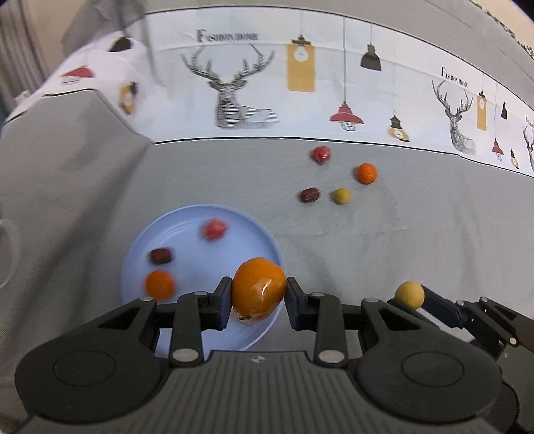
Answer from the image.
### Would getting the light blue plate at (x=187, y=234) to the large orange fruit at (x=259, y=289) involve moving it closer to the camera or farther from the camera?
Closer

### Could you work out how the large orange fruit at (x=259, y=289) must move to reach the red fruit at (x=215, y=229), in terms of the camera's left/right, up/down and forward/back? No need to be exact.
Left 2 inches, up 1 inch and forward 7 inches

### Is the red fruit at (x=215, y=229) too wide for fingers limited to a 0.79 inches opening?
Yes

